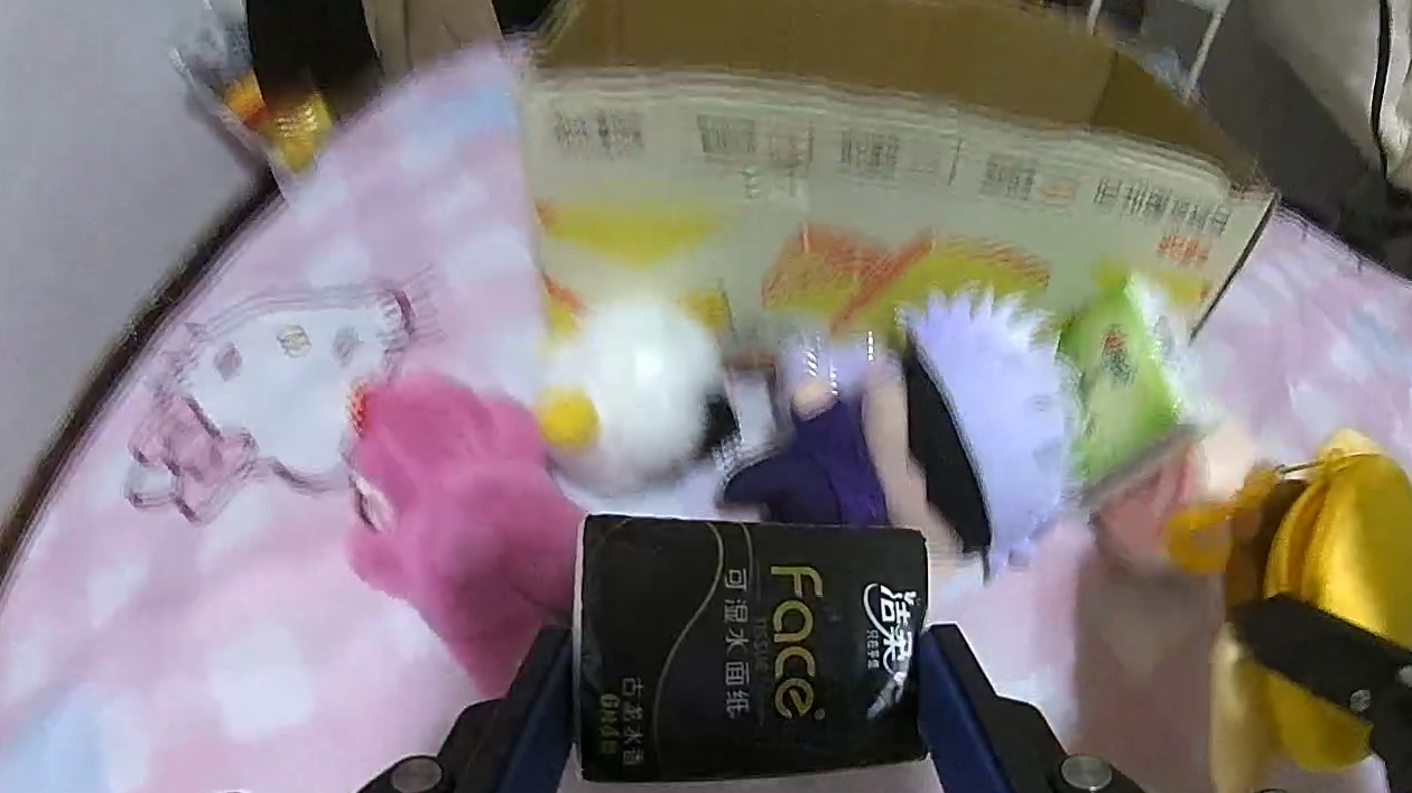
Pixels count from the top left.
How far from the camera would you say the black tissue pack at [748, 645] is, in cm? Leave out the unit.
11.3
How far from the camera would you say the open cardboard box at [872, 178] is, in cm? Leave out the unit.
18.1
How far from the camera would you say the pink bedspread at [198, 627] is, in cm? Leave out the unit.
18.3
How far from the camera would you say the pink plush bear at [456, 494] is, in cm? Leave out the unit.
17.7
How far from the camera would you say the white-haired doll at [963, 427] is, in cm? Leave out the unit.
19.1
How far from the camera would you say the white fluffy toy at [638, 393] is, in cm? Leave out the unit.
19.5
